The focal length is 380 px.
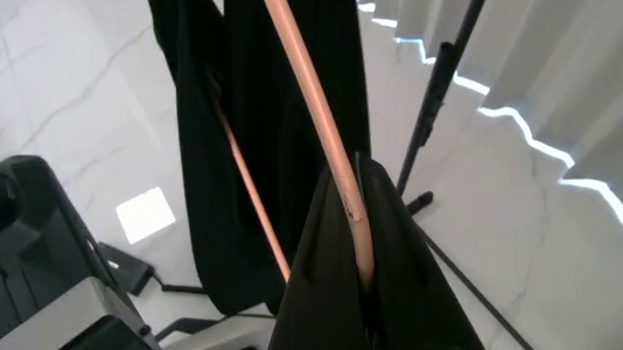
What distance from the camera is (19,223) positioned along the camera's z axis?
0.438 meters

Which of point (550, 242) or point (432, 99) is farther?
point (550, 242)

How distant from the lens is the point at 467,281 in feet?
3.880

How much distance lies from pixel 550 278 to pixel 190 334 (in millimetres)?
1095

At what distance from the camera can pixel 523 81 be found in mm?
1405

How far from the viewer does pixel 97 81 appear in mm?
1687

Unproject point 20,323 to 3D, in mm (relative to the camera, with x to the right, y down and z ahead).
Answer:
(-301, 154, 389)

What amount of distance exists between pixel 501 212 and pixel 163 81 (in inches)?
57.82

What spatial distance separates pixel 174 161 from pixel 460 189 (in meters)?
1.075

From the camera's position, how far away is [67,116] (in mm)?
1593

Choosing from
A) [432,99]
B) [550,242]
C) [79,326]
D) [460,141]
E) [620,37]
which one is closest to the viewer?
[79,326]

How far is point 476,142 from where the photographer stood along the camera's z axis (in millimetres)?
1473

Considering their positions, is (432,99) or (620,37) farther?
(620,37)

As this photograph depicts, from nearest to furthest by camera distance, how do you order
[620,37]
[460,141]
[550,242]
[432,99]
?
1. [432,99]
2. [620,37]
3. [550,242]
4. [460,141]

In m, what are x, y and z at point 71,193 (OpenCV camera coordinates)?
(-0.878, 0.066, 1.386)

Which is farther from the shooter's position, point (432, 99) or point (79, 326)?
point (432, 99)

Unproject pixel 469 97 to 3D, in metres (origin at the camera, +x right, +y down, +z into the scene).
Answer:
(0.675, -0.332, 1.585)

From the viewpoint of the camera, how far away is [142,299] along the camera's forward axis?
3.870 feet

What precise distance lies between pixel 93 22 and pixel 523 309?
2239mm

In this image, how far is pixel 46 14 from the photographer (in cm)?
195.2

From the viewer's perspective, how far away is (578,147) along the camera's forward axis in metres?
1.343

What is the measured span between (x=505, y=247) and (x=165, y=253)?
114.0 cm

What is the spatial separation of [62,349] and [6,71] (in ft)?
6.331
